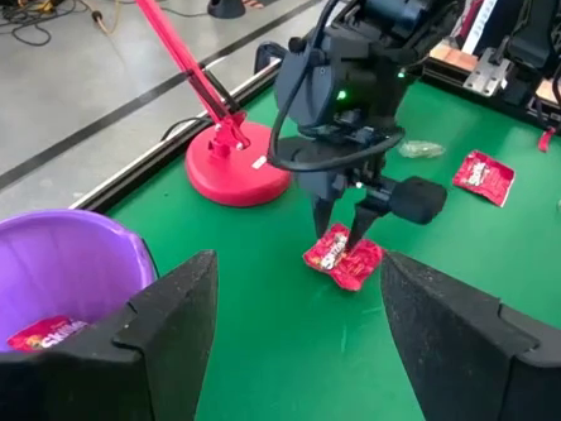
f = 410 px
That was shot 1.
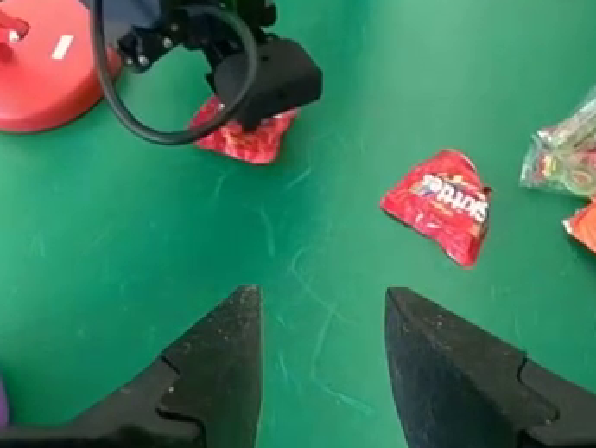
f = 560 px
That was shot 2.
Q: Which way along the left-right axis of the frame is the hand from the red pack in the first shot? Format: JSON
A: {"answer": "right"}
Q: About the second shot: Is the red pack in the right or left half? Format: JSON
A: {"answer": "right"}
